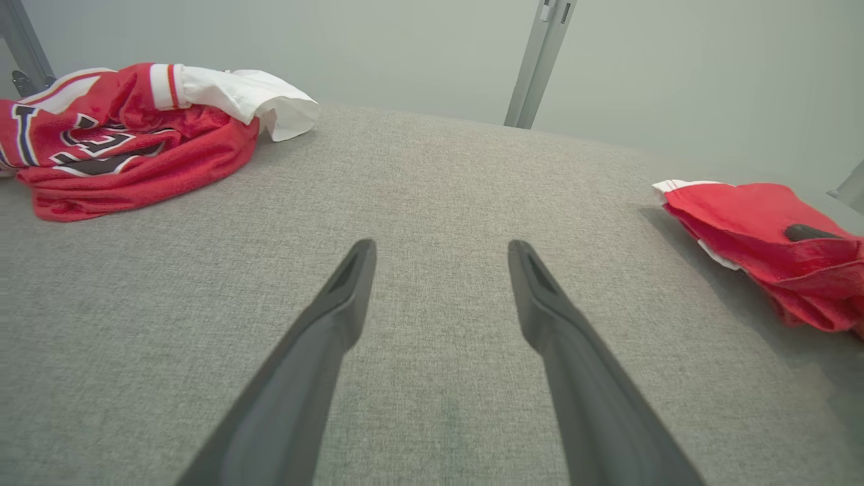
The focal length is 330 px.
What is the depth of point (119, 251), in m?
0.176
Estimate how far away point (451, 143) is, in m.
0.327
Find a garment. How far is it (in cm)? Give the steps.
Location: (130, 136)
Edge pixels: (143, 64), (172, 196)
Apparent span = √((172 - 143)² + (196 - 64)²) = 135 px
Physical span ≈ 8.5 cm
Depth = focal length · physical span / apparent span = 330 · 8.5 / 135 = 20.8 cm
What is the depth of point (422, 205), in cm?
24.3
